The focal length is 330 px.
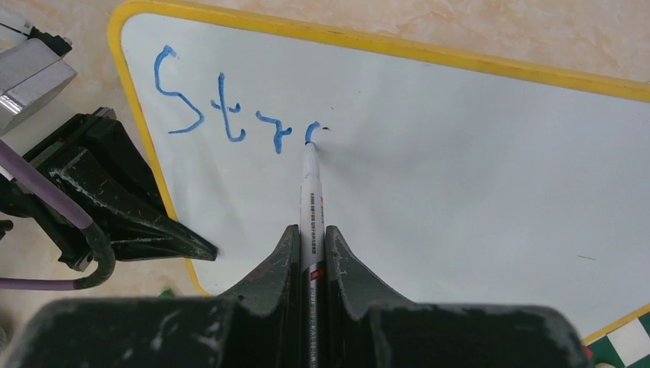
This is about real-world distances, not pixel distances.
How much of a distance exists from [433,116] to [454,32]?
0.27 m

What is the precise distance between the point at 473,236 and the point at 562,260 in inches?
2.47

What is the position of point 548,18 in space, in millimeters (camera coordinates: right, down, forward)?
(248, -187, 364)

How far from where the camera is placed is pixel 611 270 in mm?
214

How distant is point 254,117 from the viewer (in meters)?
0.17

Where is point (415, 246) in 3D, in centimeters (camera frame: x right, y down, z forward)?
(6.2, 4.1, 22.8)

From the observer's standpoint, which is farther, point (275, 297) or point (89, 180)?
point (89, 180)

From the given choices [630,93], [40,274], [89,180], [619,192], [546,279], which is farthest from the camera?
[40,274]

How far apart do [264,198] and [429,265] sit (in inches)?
5.04

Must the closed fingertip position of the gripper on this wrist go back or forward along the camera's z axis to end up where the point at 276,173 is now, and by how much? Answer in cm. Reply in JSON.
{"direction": "forward", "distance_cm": 5.0}

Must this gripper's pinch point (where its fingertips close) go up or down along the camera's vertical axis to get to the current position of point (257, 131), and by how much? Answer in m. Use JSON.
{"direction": "up", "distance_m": 0.050}

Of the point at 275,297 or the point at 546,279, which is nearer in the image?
the point at 275,297

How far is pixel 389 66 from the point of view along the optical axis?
142 mm

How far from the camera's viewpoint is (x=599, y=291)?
0.23 m

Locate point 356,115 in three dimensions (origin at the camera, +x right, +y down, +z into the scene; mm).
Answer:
(15, -35, 162)

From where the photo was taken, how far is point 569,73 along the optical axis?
13.4cm

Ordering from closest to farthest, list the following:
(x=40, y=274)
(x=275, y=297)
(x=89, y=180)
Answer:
(x=275, y=297)
(x=89, y=180)
(x=40, y=274)

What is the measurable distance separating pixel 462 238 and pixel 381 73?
12.6cm

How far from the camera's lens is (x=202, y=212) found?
23.8 centimetres

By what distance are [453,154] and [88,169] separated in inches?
8.60

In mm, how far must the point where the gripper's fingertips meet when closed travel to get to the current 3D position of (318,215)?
22

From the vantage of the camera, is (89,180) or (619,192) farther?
(89,180)

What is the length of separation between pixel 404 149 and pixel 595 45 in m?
0.35

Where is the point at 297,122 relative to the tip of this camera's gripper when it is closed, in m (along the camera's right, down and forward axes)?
(-0.011, -0.053, 0.021)

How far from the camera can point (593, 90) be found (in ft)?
0.44

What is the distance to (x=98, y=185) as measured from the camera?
0.697 feet

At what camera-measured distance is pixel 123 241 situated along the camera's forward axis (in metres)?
0.25
